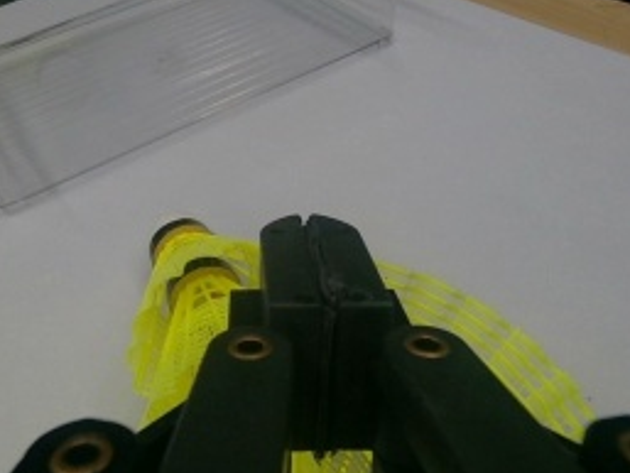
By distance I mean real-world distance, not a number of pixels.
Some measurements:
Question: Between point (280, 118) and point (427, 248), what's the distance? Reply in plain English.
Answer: The Euclidean distance from point (280, 118) to point (427, 248) measures 4.4 in.

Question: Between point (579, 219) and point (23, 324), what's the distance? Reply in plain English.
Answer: The Euclidean distance from point (579, 219) to point (23, 324) measures 9.2 in.

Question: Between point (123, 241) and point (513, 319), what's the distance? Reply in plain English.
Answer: The Euclidean distance from point (123, 241) to point (513, 319) measures 6.4 in.

